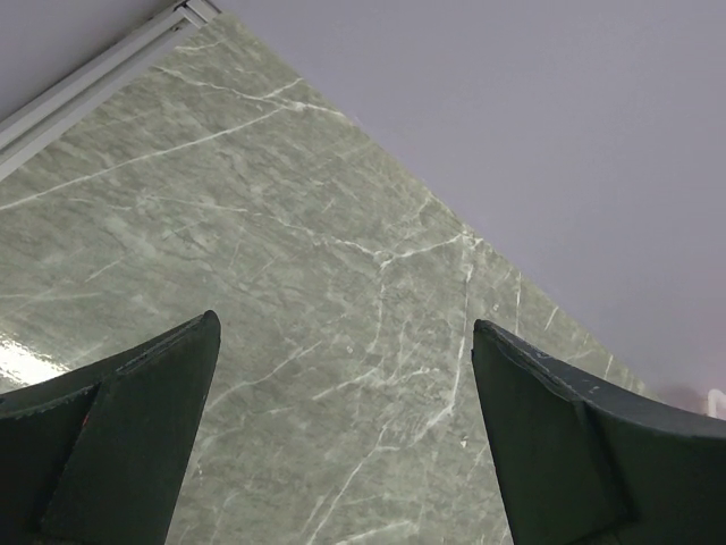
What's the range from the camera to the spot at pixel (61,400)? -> From the lens, the spot at pixel (61,400) is about 7.8 centimeters away.
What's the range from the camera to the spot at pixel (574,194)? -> From the lens, the spot at pixel (574,194) is about 55.3 centimeters away.
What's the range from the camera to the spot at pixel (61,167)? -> From the lens, the spot at pixel (61,167) is about 36.2 centimeters away.
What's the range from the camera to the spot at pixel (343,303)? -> From the lens, the spot at pixel (343,303) is about 47.5 centimeters away.
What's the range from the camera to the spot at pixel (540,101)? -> From the lens, the spot at pixel (540,101) is about 48.3 centimeters away.
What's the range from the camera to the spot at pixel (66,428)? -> From the lens, the spot at pixel (66,428) is about 7.4 centimeters away.
